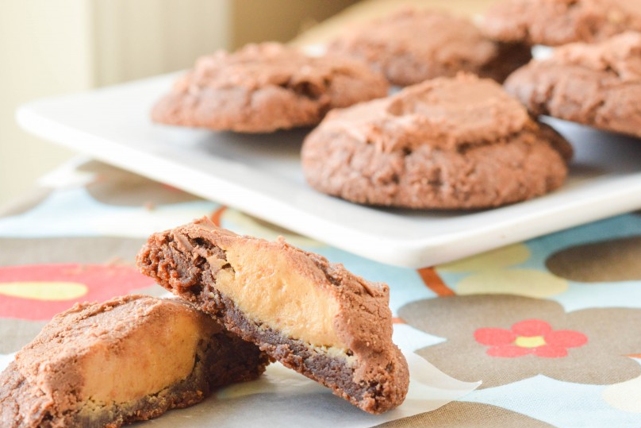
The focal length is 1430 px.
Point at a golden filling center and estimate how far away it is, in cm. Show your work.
Position in the image: (278, 294)
Edge pixels: (213, 259), (342, 348)
Apparent size = sqrt((342 - 213)^2 + (348 - 259)^2) = 157 px
True size: about 3.4 cm
Distance = focal length * true size / apparent size = 1430 * 3.4 / 157 = 31.0 cm
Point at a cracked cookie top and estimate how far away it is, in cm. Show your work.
Position in the image: (266, 90)
Edge pixels: (156, 104), (384, 78)
Apparent size = sqrt((384 - 156)^2 + (104 - 78)^2) = 229 px
True size: about 7.5 cm
Distance = focal length * true size / apparent size = 1430 * 7.5 / 229 = 46.8 cm
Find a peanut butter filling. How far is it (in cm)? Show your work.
Position in the image: (142, 359)
Edge pixels: (81, 391), (214, 326)
Apparent size = sqrt((214 - 81)^2 + (391 - 326)^2) = 148 px
True size: about 3.2 cm
Distance = focal length * true size / apparent size = 1430 * 3.2 / 148 = 30.9 cm
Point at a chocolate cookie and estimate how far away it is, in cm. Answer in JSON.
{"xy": [115, 371], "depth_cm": 30.2}
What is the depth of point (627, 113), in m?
0.430
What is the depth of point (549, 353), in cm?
34.1
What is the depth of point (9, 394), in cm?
30.2
